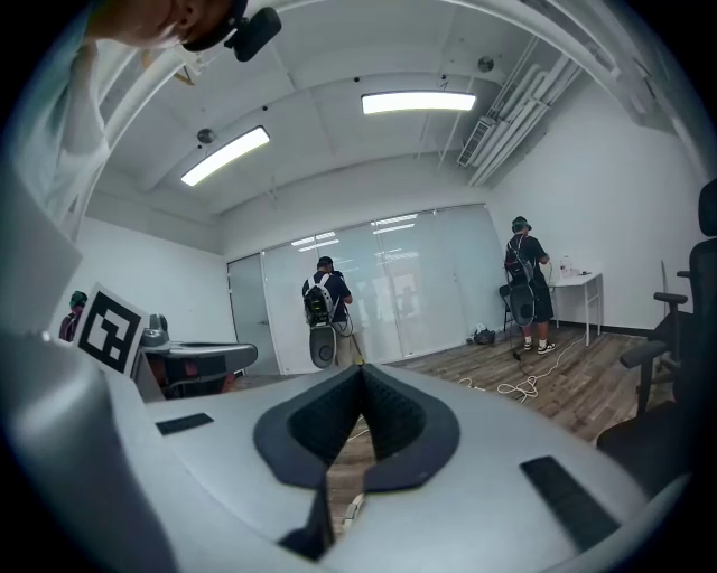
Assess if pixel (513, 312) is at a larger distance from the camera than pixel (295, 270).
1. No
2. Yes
1
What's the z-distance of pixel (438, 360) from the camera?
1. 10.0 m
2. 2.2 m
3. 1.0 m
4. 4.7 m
2
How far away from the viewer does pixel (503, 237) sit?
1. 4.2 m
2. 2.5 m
2
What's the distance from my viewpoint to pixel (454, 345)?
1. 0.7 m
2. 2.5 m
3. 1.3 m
2
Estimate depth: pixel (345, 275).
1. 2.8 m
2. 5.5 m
1
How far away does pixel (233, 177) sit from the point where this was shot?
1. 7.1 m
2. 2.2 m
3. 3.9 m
2
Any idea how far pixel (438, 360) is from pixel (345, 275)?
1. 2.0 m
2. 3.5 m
1
